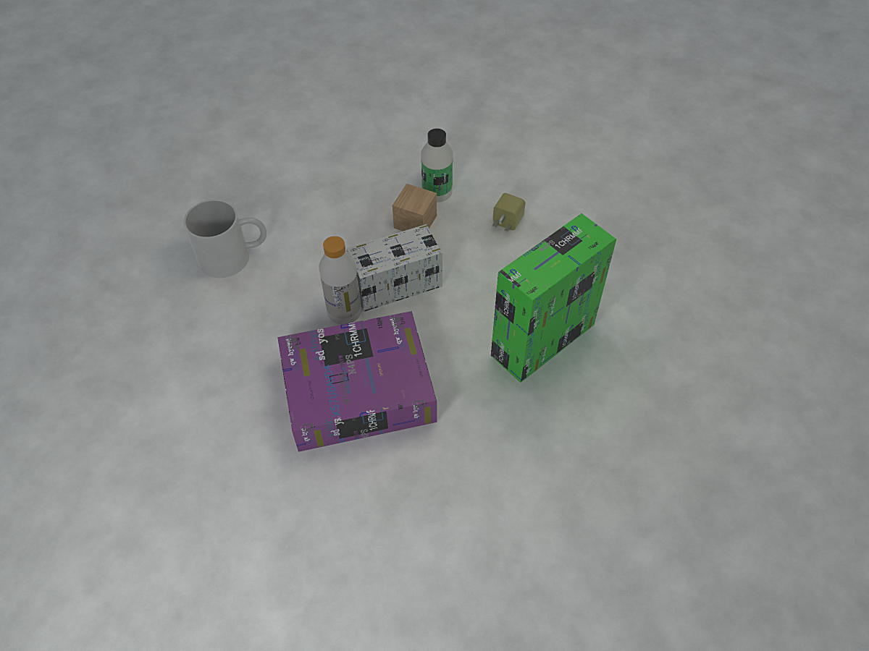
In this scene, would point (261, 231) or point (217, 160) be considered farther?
point (217, 160)

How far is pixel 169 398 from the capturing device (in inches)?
45.66

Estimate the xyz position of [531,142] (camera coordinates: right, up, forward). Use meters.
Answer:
(0.176, 0.330, 1.468)

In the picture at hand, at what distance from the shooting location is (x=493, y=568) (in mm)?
1013

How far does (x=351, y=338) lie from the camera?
3.761 feet

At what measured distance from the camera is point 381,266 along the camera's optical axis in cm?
119.4

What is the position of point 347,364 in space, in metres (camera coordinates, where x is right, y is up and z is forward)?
(-0.119, -0.053, 1.121)

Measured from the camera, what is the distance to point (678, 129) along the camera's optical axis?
58.50 inches

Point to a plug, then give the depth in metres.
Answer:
[508,212], 1.313 metres

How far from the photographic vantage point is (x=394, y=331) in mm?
1153

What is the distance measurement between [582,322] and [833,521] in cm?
41.7

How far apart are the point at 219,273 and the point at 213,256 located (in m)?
0.040

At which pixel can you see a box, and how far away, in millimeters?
(356,381), 1104 millimeters

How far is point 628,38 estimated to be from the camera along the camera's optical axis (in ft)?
5.406

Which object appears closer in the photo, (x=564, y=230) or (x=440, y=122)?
(x=564, y=230)

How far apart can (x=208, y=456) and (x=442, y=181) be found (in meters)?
0.578

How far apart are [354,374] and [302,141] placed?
55.7cm

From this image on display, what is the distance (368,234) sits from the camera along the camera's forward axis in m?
1.340
